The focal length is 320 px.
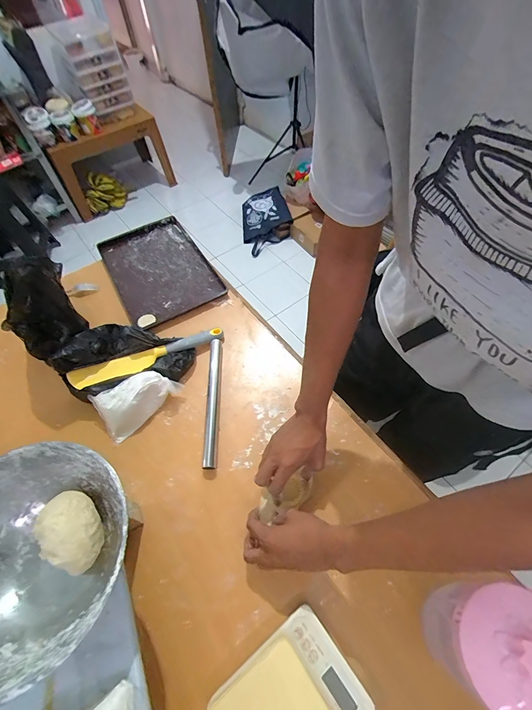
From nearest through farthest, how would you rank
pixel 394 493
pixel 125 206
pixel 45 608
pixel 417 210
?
pixel 417 210 < pixel 45 608 < pixel 394 493 < pixel 125 206

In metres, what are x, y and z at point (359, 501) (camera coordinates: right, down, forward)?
(0.158, 0.248, 0.541)

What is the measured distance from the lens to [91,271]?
0.848m

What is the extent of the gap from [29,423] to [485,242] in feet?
2.508

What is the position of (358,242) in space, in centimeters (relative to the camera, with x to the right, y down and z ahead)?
(10.9, -13.3, 37.6)

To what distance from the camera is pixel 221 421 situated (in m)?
0.626

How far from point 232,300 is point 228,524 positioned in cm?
50.0

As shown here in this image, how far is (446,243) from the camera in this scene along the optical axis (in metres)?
0.280

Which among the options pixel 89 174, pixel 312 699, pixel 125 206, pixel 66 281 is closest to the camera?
pixel 312 699

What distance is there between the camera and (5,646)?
321mm

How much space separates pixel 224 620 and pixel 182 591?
75 millimetres

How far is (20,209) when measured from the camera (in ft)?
5.326

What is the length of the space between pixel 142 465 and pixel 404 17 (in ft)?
2.107

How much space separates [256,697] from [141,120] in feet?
9.472

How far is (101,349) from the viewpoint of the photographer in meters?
0.626

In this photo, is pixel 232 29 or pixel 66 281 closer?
pixel 66 281

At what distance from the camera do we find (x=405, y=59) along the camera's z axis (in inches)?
8.42

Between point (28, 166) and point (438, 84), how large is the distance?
205.3cm

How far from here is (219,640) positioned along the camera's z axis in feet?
1.476

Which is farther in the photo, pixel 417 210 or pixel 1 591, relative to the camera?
pixel 1 591

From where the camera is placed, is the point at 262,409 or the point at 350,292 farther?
the point at 262,409

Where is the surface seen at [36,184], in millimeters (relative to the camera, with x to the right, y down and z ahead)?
(-1199, -890, 1663)

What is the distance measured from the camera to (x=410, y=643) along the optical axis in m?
0.450
